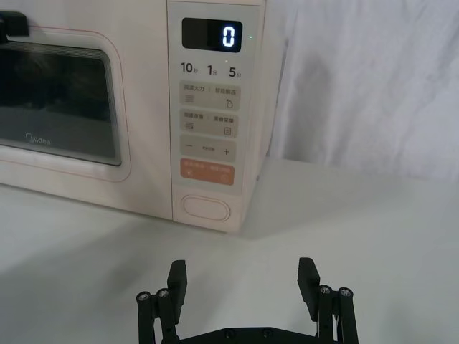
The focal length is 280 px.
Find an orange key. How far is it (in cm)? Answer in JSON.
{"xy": [207, 173], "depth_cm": 29.8}
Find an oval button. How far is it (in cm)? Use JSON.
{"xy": [207, 208], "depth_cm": 32.0}
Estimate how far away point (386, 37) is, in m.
0.503
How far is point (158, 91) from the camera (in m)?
0.271
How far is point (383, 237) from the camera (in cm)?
36.3
